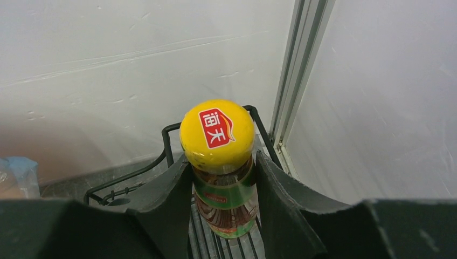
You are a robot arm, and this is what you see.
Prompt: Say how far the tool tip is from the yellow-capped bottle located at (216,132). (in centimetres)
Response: The yellow-capped bottle located at (216,132) is 5.1 centimetres away.

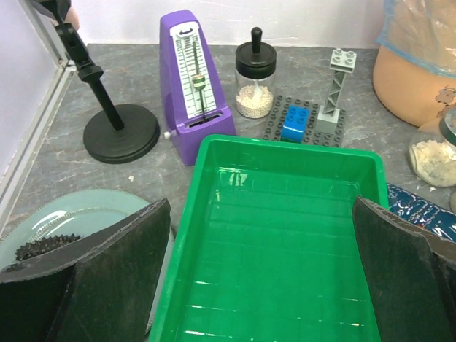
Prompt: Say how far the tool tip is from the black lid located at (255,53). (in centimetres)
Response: The black lid located at (255,53) is 36.5 centimetres away.

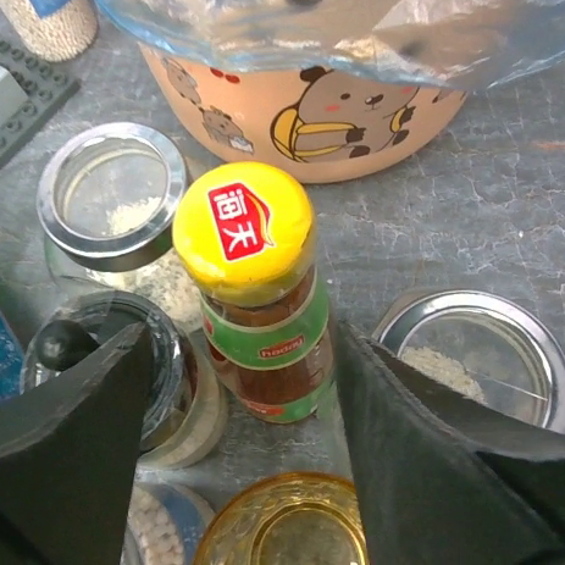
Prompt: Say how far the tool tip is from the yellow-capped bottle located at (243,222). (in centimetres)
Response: The yellow-capped bottle located at (243,222) is 4.4 centimetres away.

